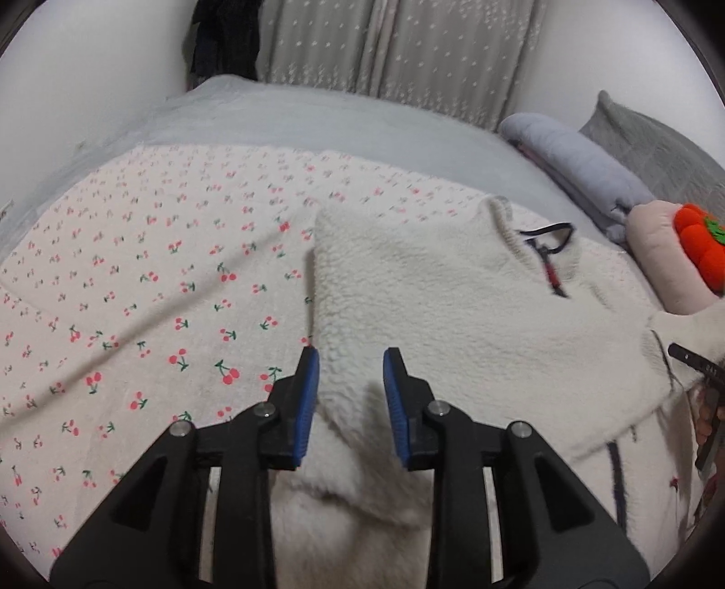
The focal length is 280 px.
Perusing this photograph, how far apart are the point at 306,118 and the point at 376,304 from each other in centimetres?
57.7

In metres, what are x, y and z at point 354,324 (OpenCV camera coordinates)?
(-0.005, 0.017, 0.157)

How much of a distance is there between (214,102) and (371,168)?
59.0 cm

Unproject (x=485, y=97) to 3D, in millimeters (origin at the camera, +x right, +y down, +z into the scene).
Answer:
(997, -1539, 1657)

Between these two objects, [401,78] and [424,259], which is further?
[401,78]

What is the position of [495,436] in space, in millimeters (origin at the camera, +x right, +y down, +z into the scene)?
(41, 43, 71)

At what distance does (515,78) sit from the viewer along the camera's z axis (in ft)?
4.928

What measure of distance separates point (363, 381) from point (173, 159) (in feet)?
1.368

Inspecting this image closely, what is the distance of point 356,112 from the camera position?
688 millimetres

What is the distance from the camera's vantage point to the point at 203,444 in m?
0.063

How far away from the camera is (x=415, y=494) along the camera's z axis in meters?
0.104

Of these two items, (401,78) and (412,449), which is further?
(401,78)

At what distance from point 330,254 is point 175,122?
599mm

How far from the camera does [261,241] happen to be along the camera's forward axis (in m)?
0.232

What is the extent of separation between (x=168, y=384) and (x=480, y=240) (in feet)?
0.996

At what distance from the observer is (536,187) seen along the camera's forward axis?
25.28 inches

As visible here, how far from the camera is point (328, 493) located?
106 millimetres

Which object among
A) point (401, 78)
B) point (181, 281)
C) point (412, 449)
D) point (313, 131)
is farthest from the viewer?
point (401, 78)

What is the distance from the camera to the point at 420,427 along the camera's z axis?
75 millimetres

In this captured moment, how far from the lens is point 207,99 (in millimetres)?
598

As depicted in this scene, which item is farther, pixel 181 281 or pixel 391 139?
pixel 391 139

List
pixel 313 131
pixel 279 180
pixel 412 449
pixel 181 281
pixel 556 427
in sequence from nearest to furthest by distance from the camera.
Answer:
pixel 412 449, pixel 556 427, pixel 181 281, pixel 279 180, pixel 313 131

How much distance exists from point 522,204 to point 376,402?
547 mm
